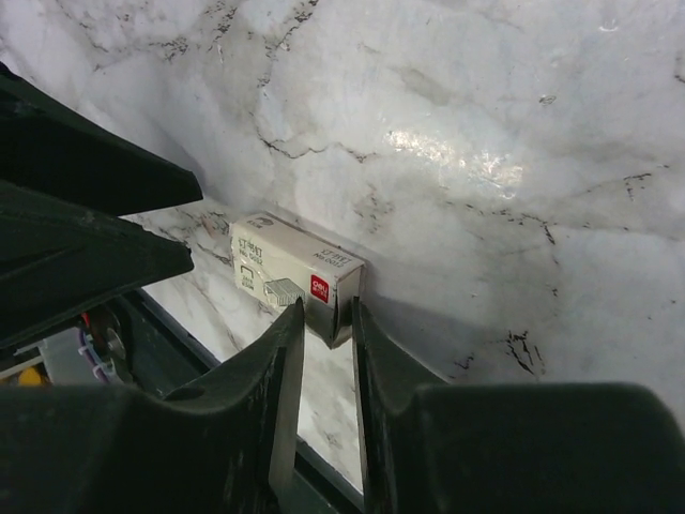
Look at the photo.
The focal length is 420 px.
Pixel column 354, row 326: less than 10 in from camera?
yes
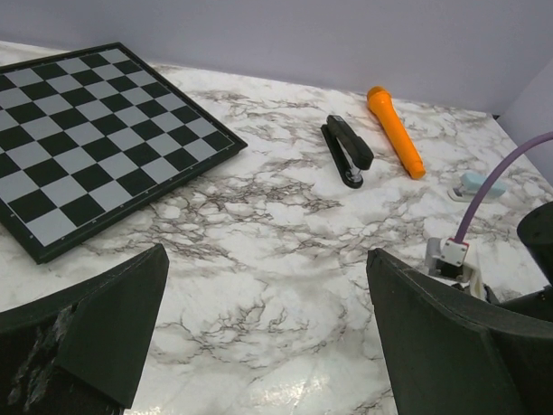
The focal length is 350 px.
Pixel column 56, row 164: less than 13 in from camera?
no
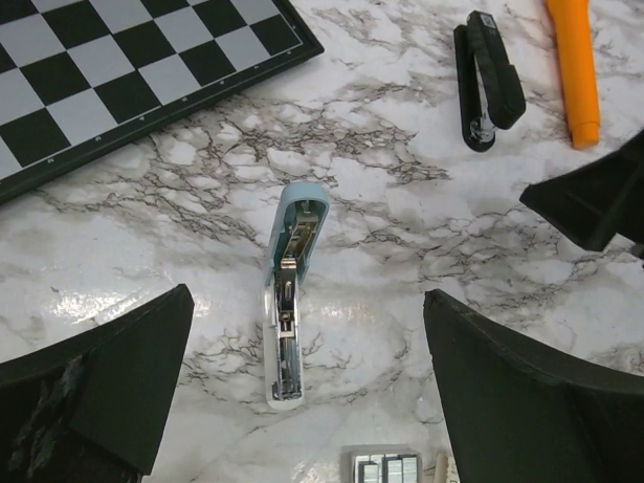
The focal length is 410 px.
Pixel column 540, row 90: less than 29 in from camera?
yes
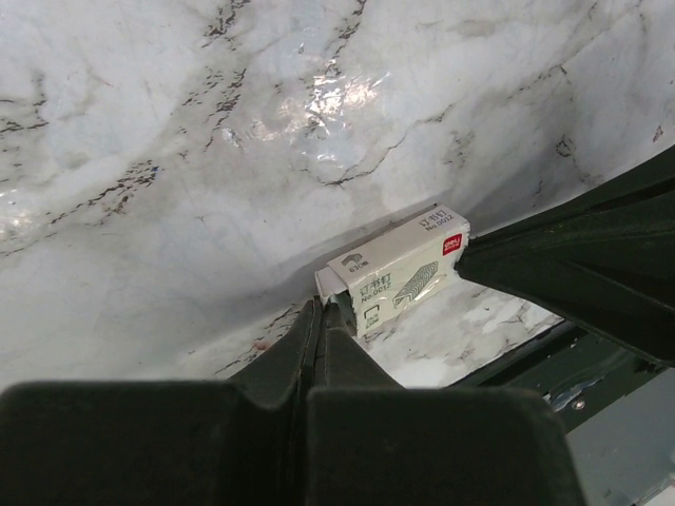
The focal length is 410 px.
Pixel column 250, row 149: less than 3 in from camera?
no
